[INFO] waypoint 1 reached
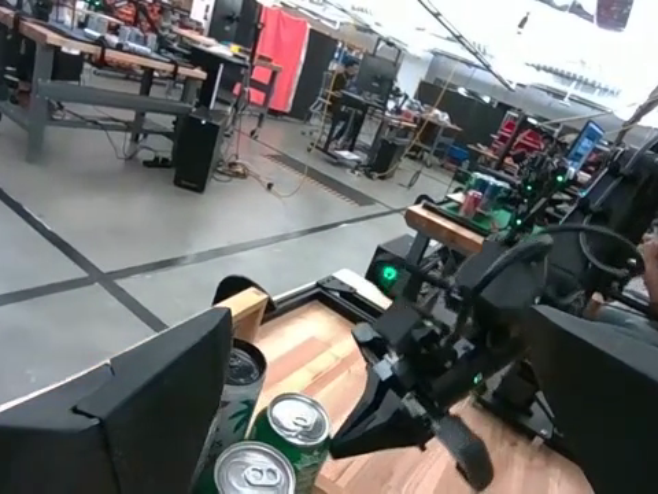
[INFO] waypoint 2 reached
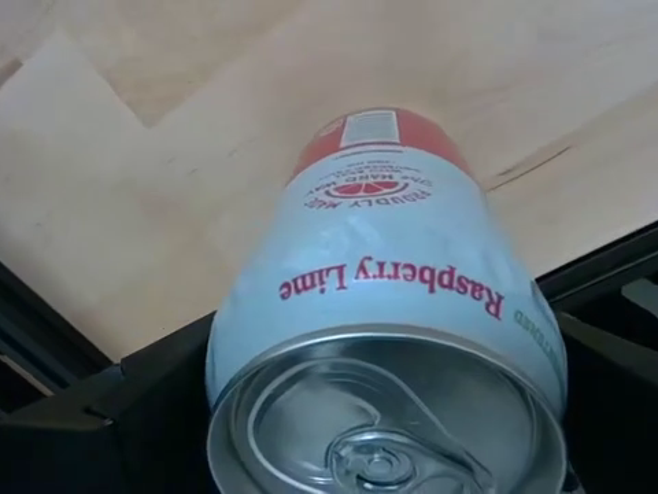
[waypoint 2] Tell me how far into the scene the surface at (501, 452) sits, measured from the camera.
around 0.07 m

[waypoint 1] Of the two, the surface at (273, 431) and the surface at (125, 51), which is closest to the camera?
the surface at (273, 431)

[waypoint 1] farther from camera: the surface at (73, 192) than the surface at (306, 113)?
no

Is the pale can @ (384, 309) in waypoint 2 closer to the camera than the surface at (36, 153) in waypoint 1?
yes

